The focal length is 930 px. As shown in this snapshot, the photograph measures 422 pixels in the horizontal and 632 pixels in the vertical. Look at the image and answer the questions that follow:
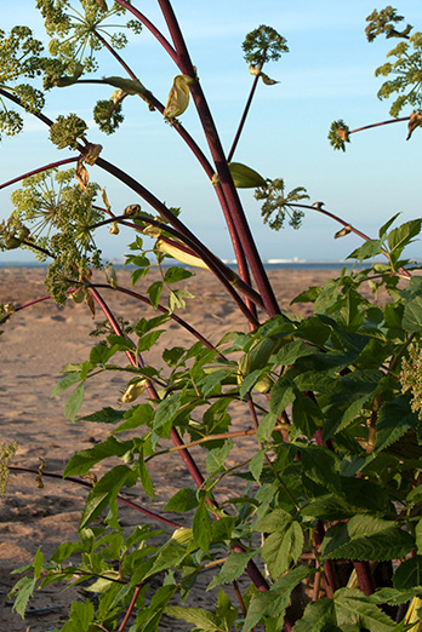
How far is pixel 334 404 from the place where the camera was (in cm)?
138

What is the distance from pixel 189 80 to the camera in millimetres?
1529

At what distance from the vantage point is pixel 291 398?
4.34ft

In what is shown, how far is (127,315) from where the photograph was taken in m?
12.6

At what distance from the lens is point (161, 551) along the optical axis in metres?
1.64

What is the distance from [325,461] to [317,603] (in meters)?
0.24

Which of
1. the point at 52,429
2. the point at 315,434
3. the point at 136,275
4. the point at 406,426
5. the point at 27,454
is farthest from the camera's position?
the point at 52,429

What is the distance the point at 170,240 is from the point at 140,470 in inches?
16.6

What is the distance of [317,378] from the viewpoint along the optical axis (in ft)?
4.38

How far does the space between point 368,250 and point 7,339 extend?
11.4m

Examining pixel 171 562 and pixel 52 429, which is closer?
pixel 171 562

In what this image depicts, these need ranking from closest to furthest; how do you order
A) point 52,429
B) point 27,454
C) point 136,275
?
point 136,275 < point 27,454 < point 52,429

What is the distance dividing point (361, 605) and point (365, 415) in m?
0.34

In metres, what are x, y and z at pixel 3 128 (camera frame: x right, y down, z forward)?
(-0.37, -0.33, 1.62)

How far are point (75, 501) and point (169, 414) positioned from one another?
4018 mm

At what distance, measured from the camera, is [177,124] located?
5.15 feet

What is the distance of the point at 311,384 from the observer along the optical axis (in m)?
1.33

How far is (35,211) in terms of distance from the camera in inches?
63.4

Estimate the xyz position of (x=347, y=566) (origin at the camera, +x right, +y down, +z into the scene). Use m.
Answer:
(0.30, 0.54, 2.12)

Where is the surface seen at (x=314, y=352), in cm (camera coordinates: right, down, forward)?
(15, 5, 138)

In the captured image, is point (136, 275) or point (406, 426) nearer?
point (406, 426)

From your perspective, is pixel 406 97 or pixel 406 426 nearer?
pixel 406 426

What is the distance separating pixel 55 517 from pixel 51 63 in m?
3.65
